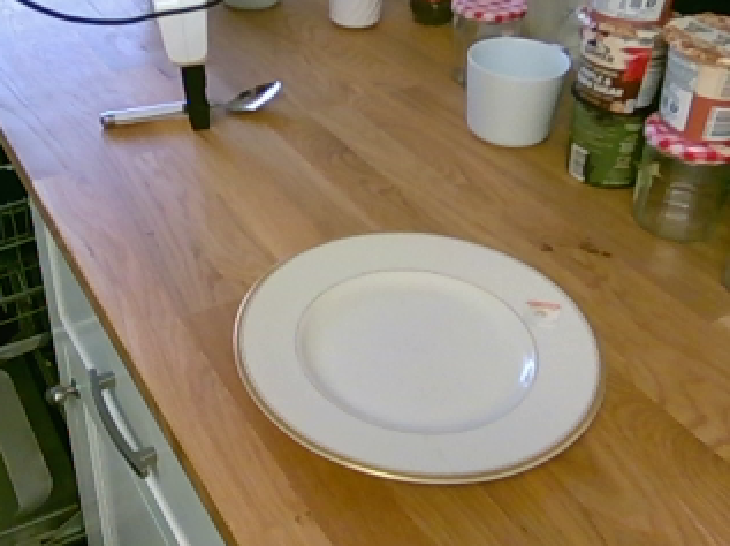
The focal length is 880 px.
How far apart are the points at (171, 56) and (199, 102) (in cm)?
9.1
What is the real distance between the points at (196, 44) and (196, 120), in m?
0.120
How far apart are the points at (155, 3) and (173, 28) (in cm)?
2.8
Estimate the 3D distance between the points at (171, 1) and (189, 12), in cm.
1.9
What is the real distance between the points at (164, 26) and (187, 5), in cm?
2.8
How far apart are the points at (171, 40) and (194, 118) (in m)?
0.122
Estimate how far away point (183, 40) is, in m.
0.802
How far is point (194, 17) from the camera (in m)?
0.793
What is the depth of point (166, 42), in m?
0.802
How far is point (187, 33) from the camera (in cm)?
79.9
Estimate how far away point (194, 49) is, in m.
0.807
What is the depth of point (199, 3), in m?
0.789
